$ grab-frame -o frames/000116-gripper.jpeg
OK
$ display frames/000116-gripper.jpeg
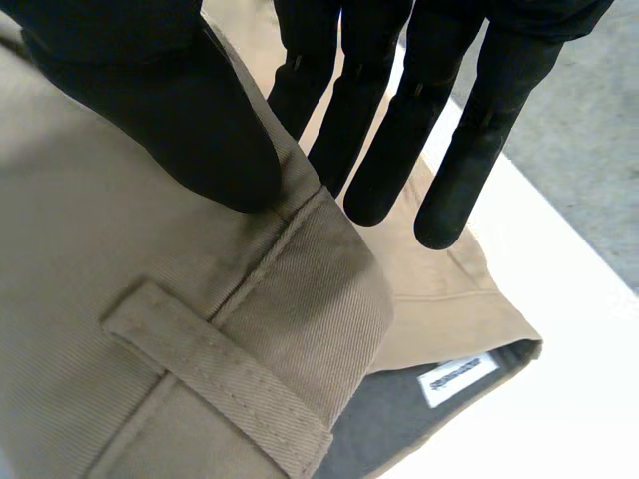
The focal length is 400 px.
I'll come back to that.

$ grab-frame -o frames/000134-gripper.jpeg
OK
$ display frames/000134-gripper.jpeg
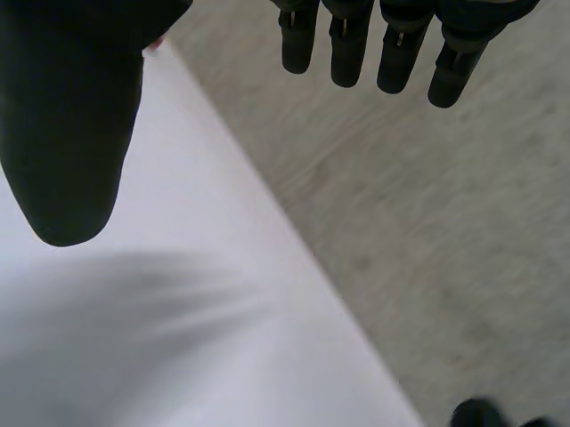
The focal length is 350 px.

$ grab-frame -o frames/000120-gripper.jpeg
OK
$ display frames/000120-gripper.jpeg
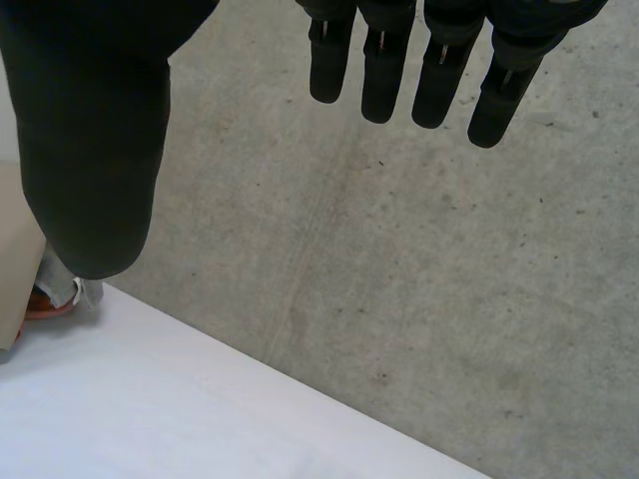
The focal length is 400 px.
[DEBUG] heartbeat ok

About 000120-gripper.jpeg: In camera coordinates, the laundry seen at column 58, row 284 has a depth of 21.7 inches.
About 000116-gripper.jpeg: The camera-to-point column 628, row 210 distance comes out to 21.9 inches.
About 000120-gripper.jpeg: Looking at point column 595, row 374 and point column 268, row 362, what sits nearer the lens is point column 595, row 374.
